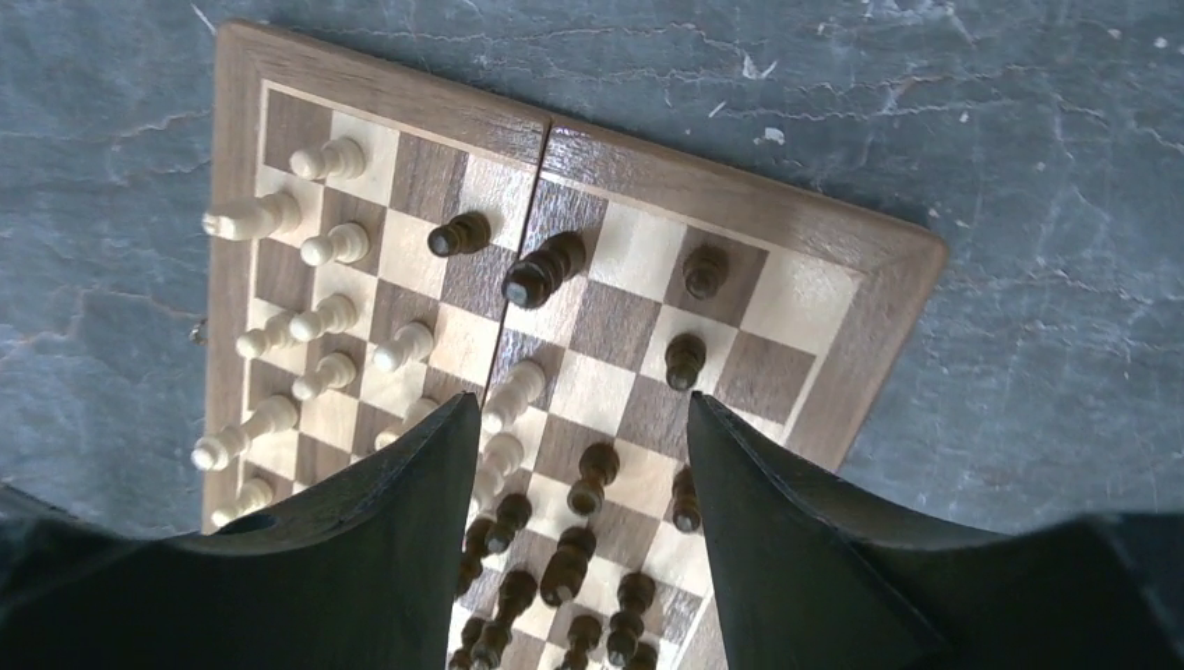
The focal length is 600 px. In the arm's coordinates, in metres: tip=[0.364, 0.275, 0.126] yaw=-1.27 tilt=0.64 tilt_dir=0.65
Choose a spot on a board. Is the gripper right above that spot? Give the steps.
Board: pixel (803, 324)
Spot straight below the gripper: (640, 318)
Gap right in the image ≈ 0.060 m
Gap up in the image ≈ 0.001 m
Image right, in the arm's axes = (cos(yaw), sin(yaw)) = (cos(-1.27), sin(-1.27)) = (0.296, -0.955)
Image up, in the arm's axes = (-sin(yaw), cos(yaw)) = (0.955, 0.296)
Move = gap right × image right + gap up × image up = 0.060 × (0.296, -0.955) + 0.001 × (0.955, 0.296) = (0.019, -0.057) m
New position = tip + move = (0.364, 0.275) + (0.019, -0.057) = (0.383, 0.218) m
Distance to move = √(0.019² + (-0.057)²) = 0.060 m
Lined up (within 0.02 m)? 0.060 ≥ 0.02, so no
